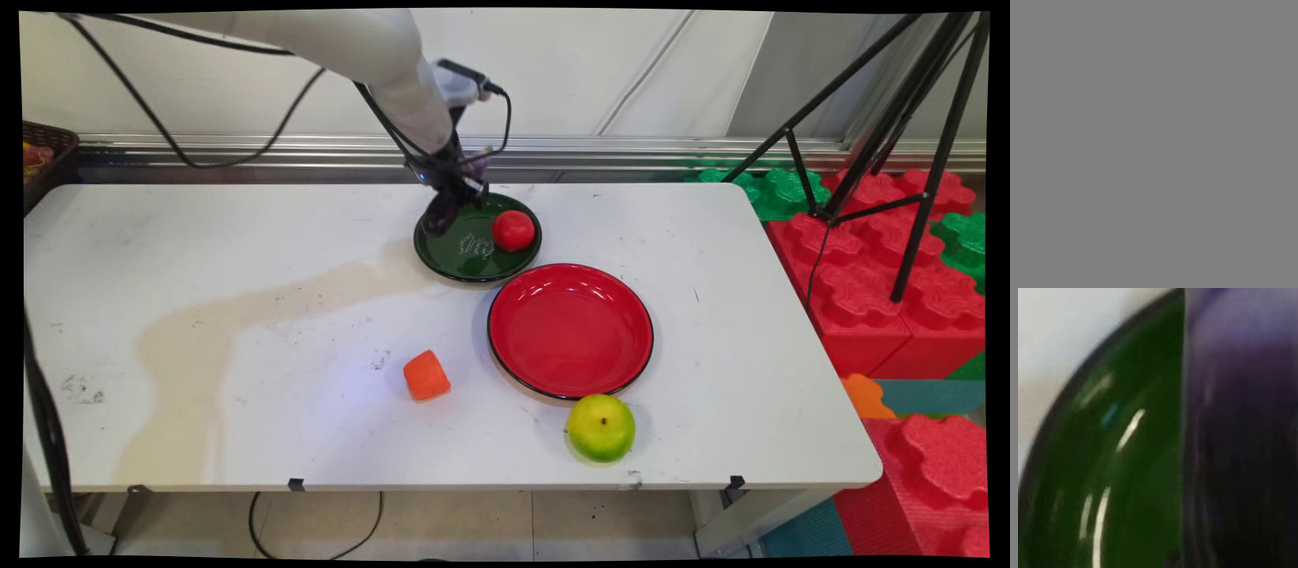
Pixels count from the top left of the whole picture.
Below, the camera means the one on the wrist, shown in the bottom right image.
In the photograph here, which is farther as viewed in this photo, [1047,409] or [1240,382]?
[1047,409]

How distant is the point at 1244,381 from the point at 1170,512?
158 mm

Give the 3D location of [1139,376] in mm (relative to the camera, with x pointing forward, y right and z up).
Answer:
(292, -6, 19)

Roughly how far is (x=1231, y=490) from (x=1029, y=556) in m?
0.144

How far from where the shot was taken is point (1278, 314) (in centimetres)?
14.7

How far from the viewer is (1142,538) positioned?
0.299 m

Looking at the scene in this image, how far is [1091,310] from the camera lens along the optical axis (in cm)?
32.1

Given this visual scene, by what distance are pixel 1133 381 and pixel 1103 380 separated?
0.037 ft

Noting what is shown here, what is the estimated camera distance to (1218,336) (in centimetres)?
14.8

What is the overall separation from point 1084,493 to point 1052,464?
0.74 inches

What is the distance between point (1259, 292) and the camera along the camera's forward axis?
0.146m

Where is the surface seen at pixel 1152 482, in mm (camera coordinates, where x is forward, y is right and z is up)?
(301, -2, -20)

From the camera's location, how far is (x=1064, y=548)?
0.289 metres

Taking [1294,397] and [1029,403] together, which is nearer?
[1294,397]

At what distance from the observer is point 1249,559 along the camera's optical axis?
14.7 cm

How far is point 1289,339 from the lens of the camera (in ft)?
0.483

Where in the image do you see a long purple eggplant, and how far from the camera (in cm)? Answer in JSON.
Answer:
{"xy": [1252, 439], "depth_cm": 14.7}
